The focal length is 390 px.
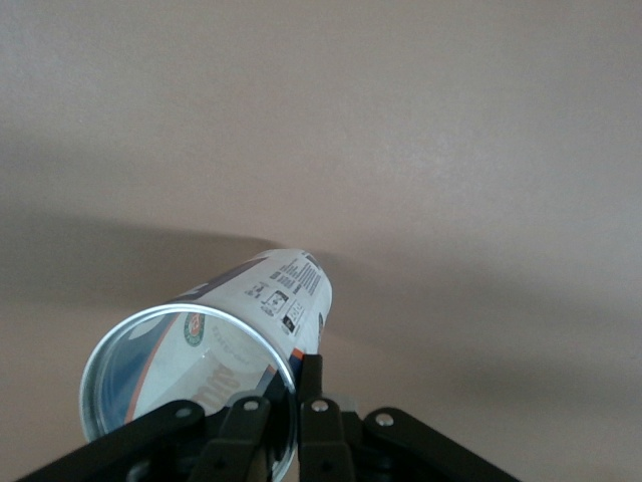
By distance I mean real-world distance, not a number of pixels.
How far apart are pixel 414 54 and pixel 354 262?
19.8cm

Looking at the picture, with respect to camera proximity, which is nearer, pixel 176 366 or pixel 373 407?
pixel 176 366

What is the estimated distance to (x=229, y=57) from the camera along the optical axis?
32.0cm

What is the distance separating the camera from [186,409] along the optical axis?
0.113m

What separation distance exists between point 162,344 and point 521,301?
378 mm

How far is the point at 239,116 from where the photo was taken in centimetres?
33.1

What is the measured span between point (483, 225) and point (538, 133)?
0.349 feet

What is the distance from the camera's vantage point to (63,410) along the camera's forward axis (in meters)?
0.353

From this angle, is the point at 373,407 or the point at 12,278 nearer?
the point at 12,278

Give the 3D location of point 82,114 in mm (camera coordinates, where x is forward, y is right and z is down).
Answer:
(308, -193, -104)

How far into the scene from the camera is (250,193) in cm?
34.6

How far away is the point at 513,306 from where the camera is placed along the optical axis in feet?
1.386

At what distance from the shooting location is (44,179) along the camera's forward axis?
312 mm

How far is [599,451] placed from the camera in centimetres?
49.1

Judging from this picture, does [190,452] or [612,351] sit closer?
[190,452]

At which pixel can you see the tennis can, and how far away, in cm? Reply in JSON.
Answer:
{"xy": [251, 306], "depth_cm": 15.1}

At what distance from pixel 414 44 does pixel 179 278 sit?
0.298 meters

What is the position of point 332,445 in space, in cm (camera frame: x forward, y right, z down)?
(9.2, 0.2, 4.8)
